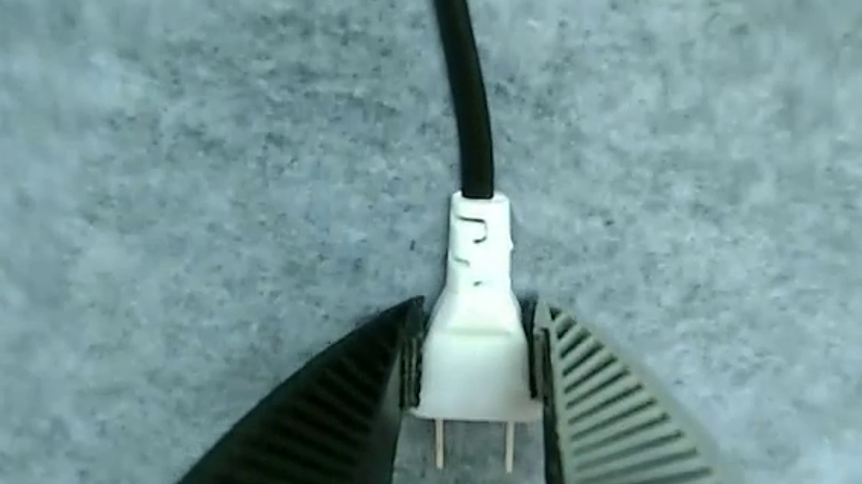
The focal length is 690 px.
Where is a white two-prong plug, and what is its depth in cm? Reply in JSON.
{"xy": [474, 344], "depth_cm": 12.2}
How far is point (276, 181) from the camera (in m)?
0.116
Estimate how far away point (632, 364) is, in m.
0.109
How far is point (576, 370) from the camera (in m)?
0.107
